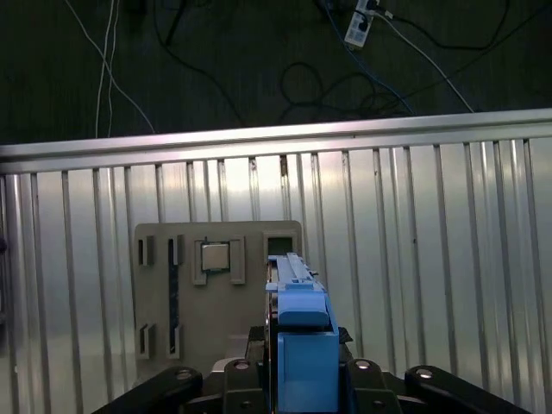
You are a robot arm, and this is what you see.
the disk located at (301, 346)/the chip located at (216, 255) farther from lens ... The chip
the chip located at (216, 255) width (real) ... 3 centimetres
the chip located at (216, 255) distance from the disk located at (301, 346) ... 31 centimetres
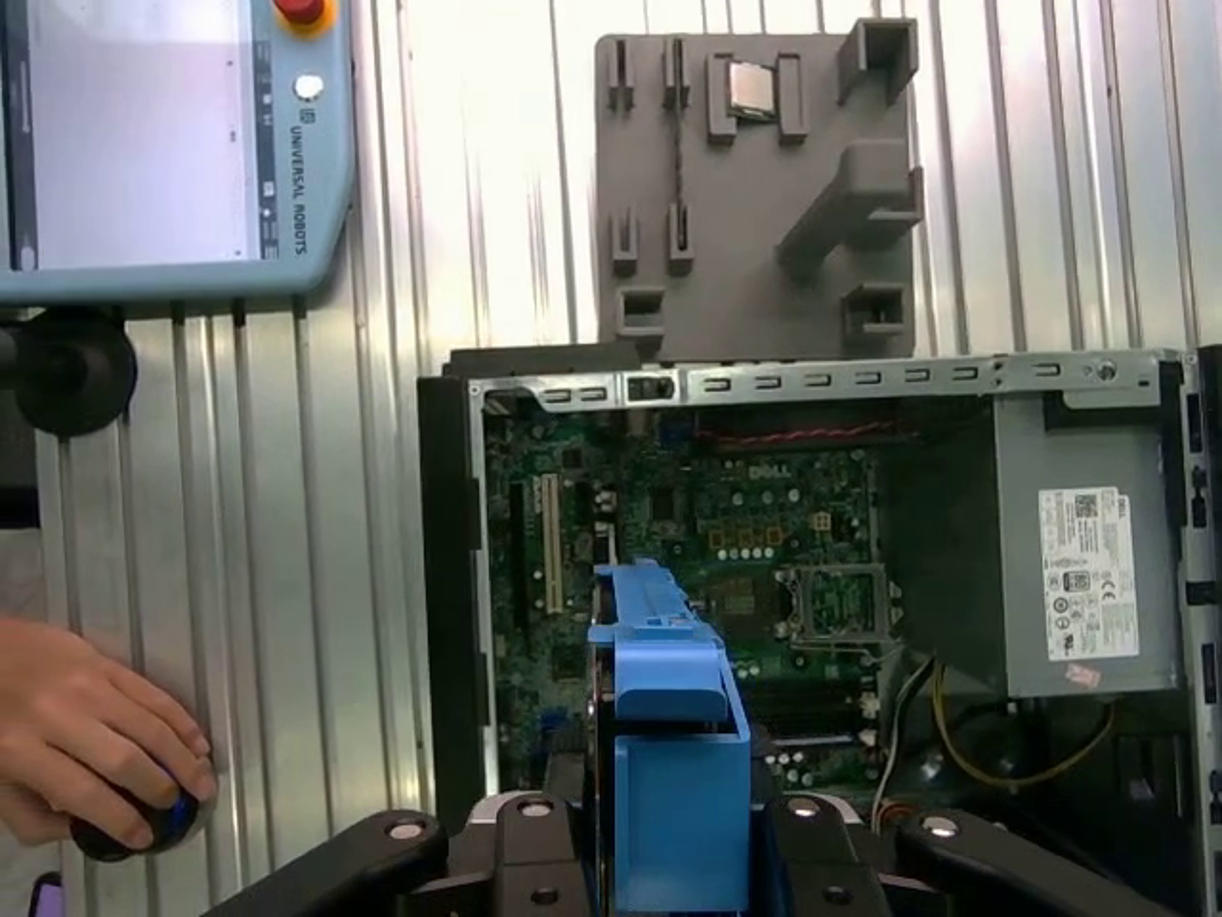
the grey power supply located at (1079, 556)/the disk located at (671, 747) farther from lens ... The grey power supply
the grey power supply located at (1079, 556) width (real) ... 15 centimetres
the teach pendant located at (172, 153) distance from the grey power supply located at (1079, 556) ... 55 centimetres
